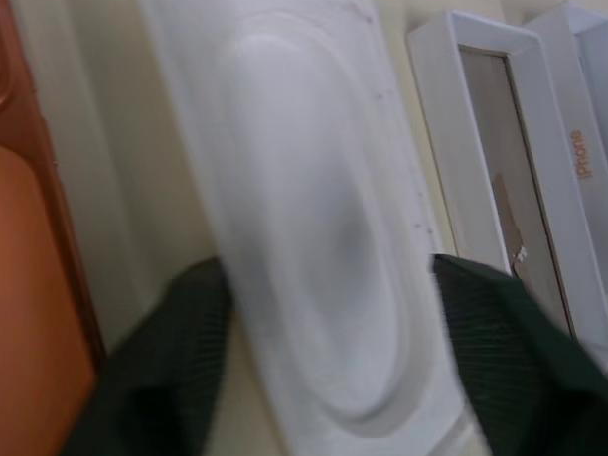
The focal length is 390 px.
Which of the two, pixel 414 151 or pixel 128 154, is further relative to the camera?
pixel 414 151

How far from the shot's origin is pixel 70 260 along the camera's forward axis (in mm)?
78

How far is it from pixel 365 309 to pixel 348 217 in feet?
0.10

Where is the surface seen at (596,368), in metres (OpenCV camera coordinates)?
(0.046, 0.022, 0.061)

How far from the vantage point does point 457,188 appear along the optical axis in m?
0.17

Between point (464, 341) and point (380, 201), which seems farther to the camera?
point (380, 201)

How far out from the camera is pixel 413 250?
0.15 m

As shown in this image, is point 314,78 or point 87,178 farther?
point 314,78

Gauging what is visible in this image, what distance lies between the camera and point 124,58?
0.315 ft

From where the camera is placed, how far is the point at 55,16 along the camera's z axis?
89 millimetres

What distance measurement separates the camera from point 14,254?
73 millimetres

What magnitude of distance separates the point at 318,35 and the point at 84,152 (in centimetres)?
8.8

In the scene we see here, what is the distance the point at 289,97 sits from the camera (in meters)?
0.12

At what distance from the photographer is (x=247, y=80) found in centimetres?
11.3

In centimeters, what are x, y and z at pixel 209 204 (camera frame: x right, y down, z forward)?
(-2.3, -0.6, 9.7)

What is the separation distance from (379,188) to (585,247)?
0.502 feet

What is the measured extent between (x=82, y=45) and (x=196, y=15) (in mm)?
30

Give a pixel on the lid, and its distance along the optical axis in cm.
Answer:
(589,153), 24.4 cm
